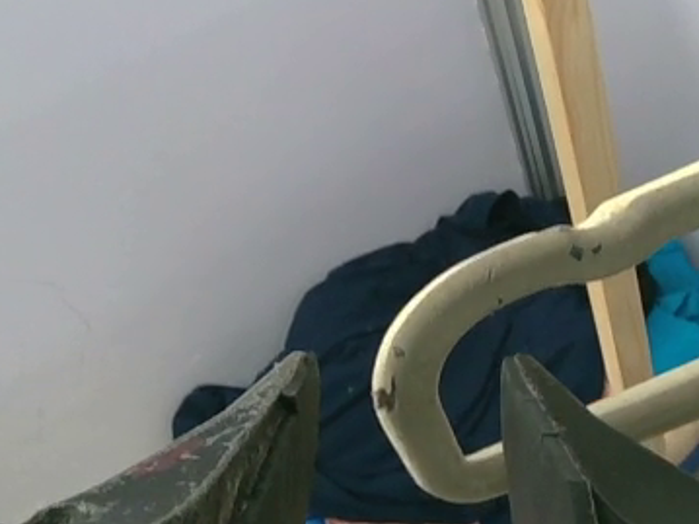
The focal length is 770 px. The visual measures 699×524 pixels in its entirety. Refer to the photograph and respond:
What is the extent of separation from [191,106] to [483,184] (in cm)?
31.0

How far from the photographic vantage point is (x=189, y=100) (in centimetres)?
61.0

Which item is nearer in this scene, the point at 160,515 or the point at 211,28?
the point at 160,515

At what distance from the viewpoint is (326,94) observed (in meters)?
0.662

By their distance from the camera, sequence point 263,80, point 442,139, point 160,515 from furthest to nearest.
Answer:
point 442,139
point 263,80
point 160,515

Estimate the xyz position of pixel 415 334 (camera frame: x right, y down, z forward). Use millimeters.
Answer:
(13, 14, 152)

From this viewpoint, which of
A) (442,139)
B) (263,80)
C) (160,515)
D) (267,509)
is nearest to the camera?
(160,515)

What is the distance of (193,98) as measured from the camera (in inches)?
24.05

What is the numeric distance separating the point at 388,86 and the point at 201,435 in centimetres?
61.2

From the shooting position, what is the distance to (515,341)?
2.045 ft

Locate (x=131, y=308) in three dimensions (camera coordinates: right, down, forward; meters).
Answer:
(-0.177, 0.038, 0.648)

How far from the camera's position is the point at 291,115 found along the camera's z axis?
2.146 feet

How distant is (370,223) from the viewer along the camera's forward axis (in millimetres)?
729

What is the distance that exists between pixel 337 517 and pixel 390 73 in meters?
0.379

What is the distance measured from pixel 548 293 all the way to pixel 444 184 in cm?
17.3

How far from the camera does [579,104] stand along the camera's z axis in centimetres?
30.9

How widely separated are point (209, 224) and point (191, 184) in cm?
3.9

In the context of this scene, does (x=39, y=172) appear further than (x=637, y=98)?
No

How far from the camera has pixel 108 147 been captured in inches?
23.42

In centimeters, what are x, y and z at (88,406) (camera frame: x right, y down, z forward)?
(-21.6, 12.0, 66.0)

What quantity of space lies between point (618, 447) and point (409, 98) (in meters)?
0.632

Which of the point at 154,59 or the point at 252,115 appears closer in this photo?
the point at 154,59

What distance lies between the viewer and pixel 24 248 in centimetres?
59.2
